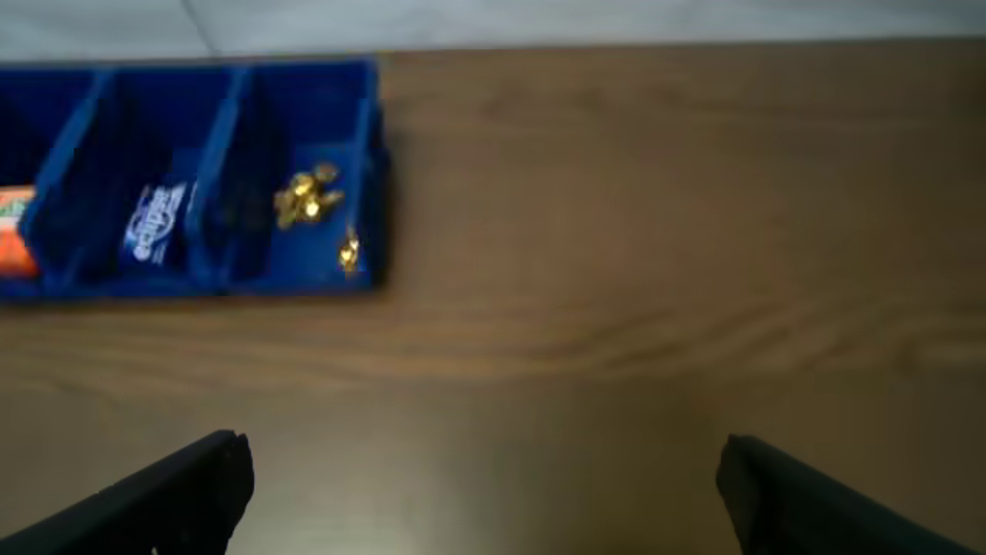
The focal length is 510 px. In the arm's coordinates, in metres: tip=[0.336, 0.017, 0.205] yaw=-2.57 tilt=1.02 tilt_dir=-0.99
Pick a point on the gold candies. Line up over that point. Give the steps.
Gold candies: at (308, 198)
Where the gripper would land: (493, 527)
Error right in the image ≈ -0.149 m
Error up in the image ≈ 0.228 m
Image right, in the arm's axes = (cos(yaw), sin(yaw)) = (cos(-2.57), sin(-2.57)) = (-0.841, -0.541)
Image up, in the arm's axes = (-sin(yaw), cos(yaw)) = (0.541, -0.841)
Move = error right · image right + error up · image up = -0.149 · (-0.841, -0.541) + 0.228 · (0.541, -0.841) = (0.249, -0.111) m
New position = tip + move = (0.336, 0.017) + (0.249, -0.111) = (0.585, -0.094) m
Distance to move = √(0.249² + (-0.111)²) = 0.273 m
Lined up before the move (within 0.02 m)? 0.273 ≥ 0.02, so no
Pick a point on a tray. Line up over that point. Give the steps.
Tray: at (370, 108)
Where the gripper would land: (493, 527)
Error right in the image ≈ -0.089 m
Error up in the image ≈ 0.248 m
Image right, in the arm's axes = (cos(yaw), sin(yaw)) = (cos(-2.57), sin(-2.57)) = (-0.841, -0.541)
Image up, in the arm's axes = (-sin(yaw), cos(yaw)) = (0.541, -0.841)
Move = error right · image right + error up · image up = -0.089 · (-0.841, -0.541) + 0.248 · (0.541, -0.841) = (0.209, -0.160) m
New position = tip + move = (0.336, 0.017) + (0.209, -0.160) = (0.545, -0.143) m
Distance to move = √(0.209² + (-0.160)²) = 0.263 m
Lined up before the move (within 0.02 m)? 0.263 ≥ 0.02, so no
